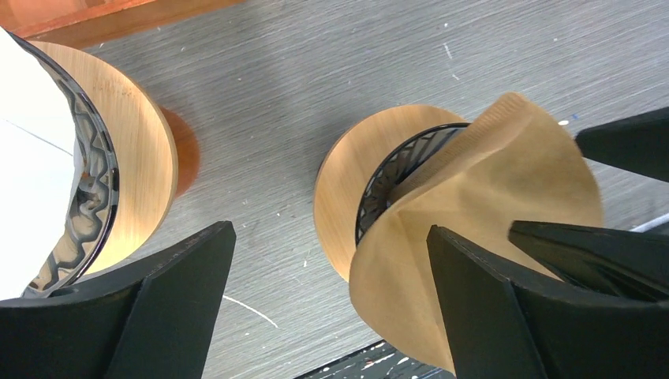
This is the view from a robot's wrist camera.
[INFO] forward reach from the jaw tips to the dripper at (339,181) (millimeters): 47
